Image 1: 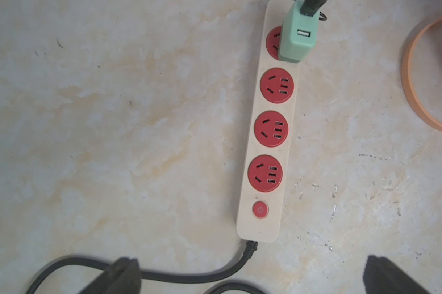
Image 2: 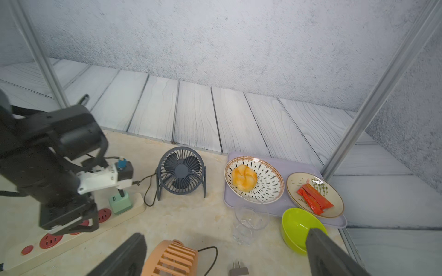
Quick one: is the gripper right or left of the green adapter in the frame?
Right
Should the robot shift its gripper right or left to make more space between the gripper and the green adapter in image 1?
Left
